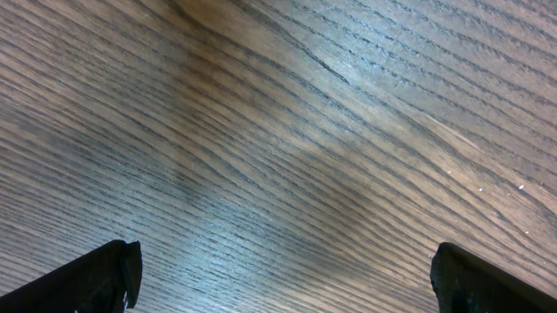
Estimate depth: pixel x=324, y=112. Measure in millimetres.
119 millimetres.
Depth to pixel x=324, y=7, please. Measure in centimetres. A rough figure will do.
11 centimetres.
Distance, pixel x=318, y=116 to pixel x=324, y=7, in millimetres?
40 millimetres.
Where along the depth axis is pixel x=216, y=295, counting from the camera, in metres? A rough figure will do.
0.14 metres.
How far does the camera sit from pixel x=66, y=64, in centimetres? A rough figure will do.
11 centimetres.
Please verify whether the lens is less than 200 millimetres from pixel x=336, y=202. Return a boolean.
True
